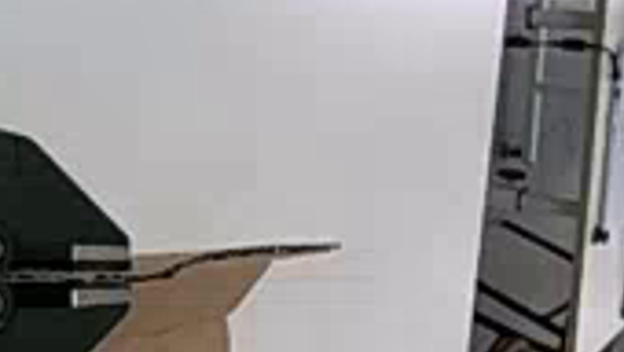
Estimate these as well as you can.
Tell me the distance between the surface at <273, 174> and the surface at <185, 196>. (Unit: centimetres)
5.1 centimetres.

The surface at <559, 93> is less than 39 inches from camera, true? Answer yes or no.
No.

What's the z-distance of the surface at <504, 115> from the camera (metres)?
2.239 metres.

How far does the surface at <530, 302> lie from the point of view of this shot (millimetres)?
2644 millimetres.

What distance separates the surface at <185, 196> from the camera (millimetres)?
345 millimetres.

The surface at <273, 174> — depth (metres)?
0.382 metres.

